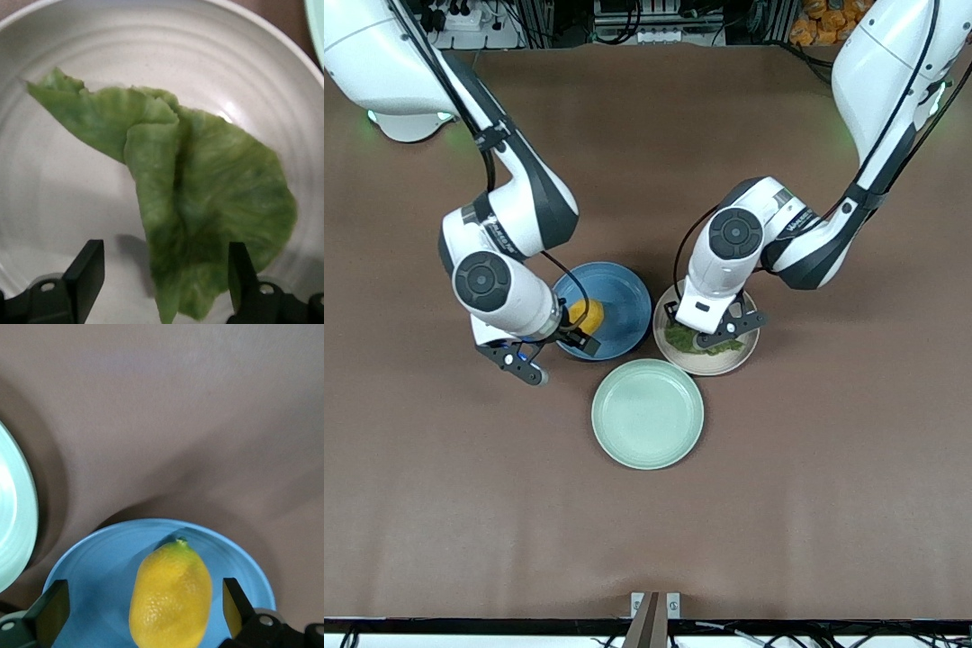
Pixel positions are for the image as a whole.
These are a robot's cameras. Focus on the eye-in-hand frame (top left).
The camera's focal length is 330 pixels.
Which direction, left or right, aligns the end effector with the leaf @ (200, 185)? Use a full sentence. To line up with the leaf @ (200, 185), the gripper must shift right.
